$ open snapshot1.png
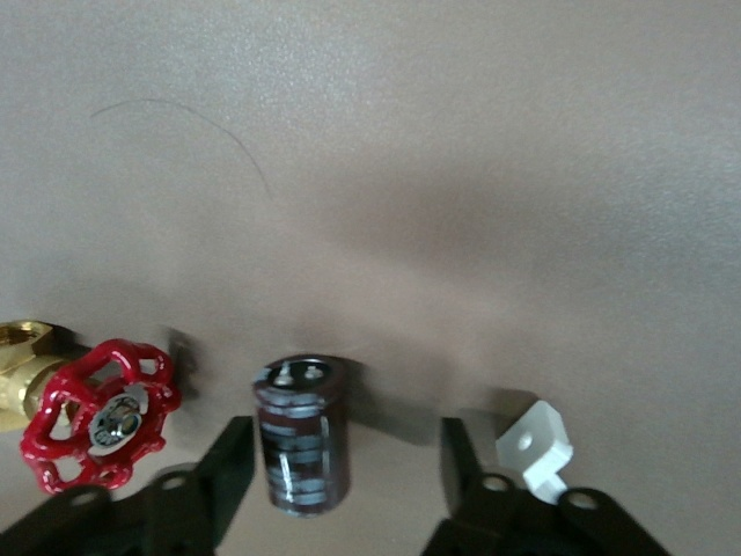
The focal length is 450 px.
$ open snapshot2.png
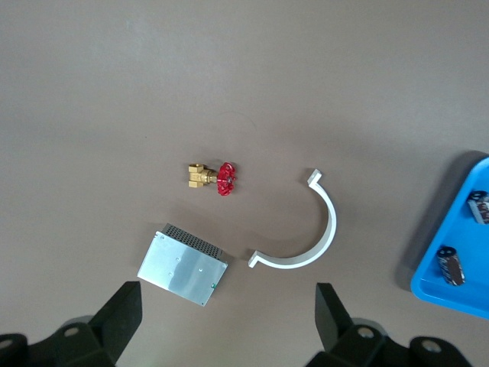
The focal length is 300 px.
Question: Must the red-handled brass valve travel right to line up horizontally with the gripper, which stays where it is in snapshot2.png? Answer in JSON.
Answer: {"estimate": true}

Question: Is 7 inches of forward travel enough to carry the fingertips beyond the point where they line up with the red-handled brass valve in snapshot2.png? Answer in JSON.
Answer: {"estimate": false}

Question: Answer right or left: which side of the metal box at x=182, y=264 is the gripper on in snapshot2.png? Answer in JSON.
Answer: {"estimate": "right"}

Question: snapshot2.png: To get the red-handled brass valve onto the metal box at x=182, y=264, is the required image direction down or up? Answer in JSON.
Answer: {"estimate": "down"}

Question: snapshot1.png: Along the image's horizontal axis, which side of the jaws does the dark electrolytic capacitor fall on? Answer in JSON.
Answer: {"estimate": "left"}

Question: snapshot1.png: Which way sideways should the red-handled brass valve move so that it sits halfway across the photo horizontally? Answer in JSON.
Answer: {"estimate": "right"}

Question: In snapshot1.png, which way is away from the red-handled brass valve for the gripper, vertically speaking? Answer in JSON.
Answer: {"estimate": "down"}

